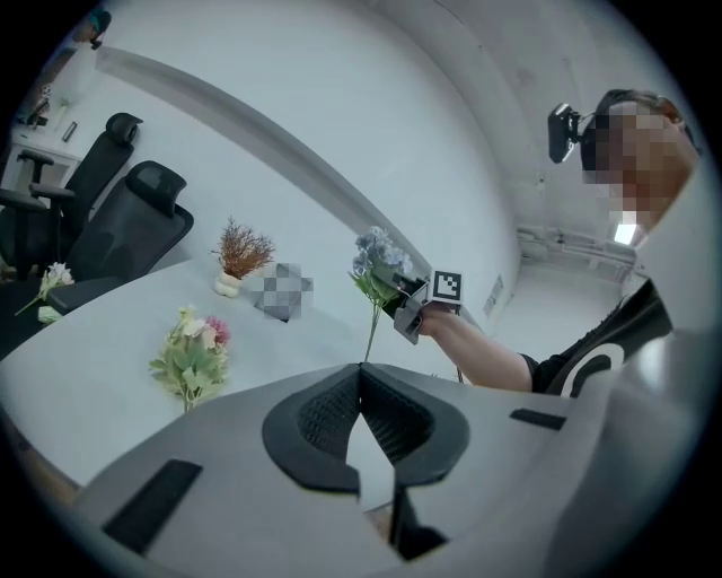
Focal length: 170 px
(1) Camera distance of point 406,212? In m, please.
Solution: Estimated at 1.01 metres.
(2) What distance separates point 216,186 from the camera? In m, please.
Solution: Approximately 0.65 metres.
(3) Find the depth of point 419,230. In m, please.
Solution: 1.09 metres or so.
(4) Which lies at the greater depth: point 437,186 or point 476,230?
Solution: I'd go with point 476,230.
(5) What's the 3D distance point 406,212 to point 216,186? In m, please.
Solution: About 1.10 metres apart.
